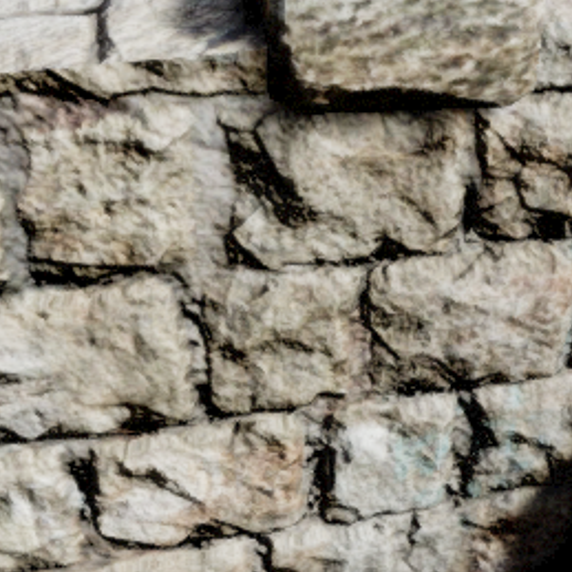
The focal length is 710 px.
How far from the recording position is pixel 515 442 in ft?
7.67

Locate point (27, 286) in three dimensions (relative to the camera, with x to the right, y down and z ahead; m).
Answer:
(-0.61, -0.02, 1.87)

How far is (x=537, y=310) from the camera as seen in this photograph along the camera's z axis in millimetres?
2073

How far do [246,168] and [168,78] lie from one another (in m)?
0.28

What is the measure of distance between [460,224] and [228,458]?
97 cm

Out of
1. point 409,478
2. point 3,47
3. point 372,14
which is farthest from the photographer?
point 409,478

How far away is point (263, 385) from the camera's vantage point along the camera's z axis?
210cm

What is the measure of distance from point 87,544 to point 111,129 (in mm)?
1289

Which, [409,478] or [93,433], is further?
[409,478]

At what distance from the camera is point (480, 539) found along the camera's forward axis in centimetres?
255

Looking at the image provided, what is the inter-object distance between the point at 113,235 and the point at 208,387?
0.53m

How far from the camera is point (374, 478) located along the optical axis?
2339 mm

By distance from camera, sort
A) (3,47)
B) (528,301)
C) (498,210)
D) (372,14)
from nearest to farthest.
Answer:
(372,14), (3,47), (498,210), (528,301)

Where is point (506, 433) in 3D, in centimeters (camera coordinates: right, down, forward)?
(74, 48, 231)

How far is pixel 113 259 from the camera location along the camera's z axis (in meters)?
1.86

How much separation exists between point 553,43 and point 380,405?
117 centimetres

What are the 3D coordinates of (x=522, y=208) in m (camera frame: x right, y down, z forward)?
(0.66, -0.22, 1.89)

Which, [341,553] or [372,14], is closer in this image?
[372,14]

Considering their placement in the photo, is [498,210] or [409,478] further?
[409,478]

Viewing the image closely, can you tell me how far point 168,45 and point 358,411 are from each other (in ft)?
3.90

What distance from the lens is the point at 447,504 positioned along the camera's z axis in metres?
2.44

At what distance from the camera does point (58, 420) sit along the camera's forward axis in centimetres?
209

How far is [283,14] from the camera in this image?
1.51m
